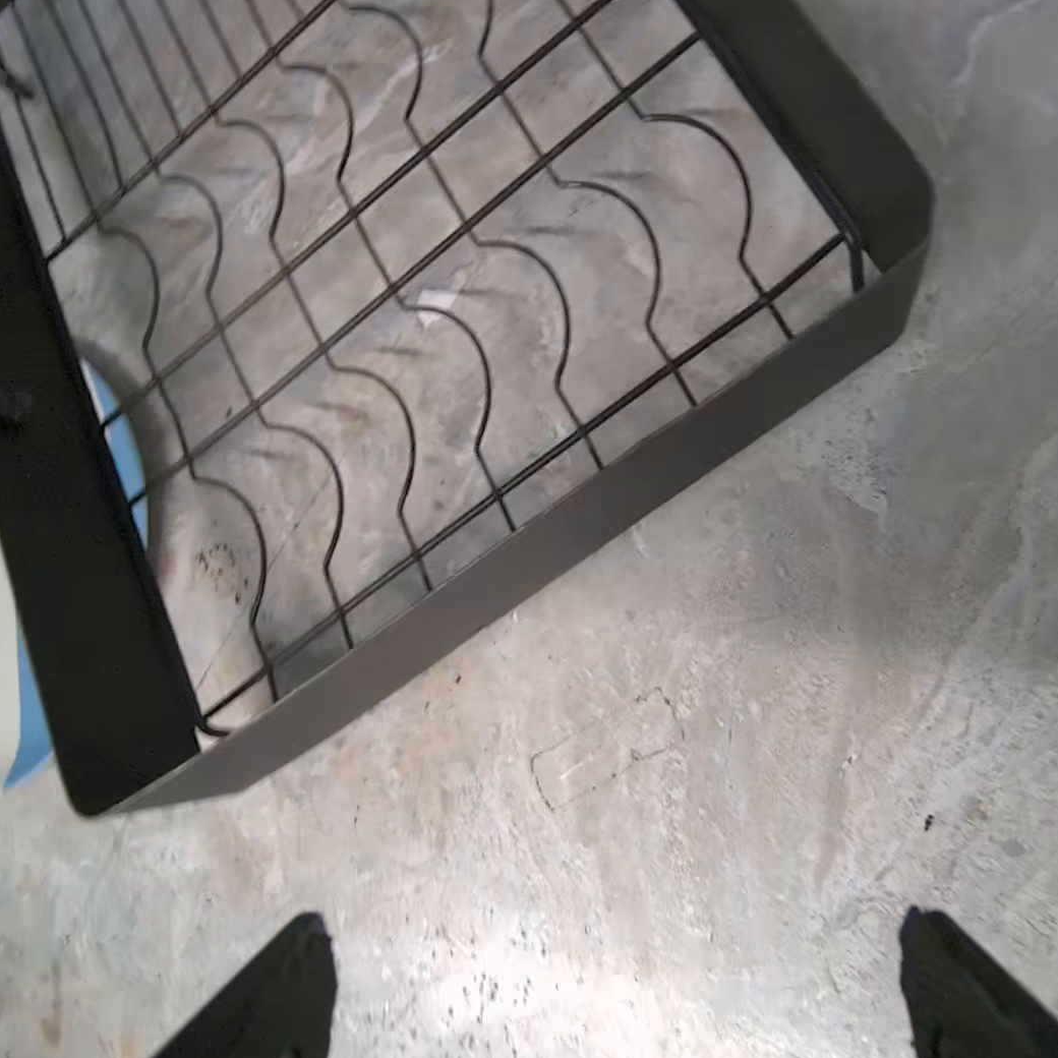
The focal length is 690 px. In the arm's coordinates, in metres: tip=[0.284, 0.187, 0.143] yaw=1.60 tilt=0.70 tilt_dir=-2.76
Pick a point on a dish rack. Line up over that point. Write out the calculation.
Dish rack: pixel (459, 234)
Spot straight below the gripper: (721, 804)
Gap right in the picture ≈ -0.086 m
Gap up in the picture ≈ 0.188 m
Picture right, in the arm's axes = (cos(yaw), sin(yaw)) = (cos(1.60), sin(1.60)) = (-0.029, 1.000)
Picture up, in the arm's axes = (-sin(yaw), cos(yaw)) = (-1.000, -0.029)
Move = gap right × picture right + gap up × picture up = -0.086 × (-0.029, 1.000) + 0.188 × (-1.000, -0.029) = (-0.186, -0.091) m
Target = tip + move = (0.284, 0.187) + (-0.186, -0.091) = (0.098, 0.096) m
Length of the move = √((-0.186)² + (-0.091)²) = 0.207 m
Already lined up (within 0.02 m)? 0.207 ≥ 0.02, so no
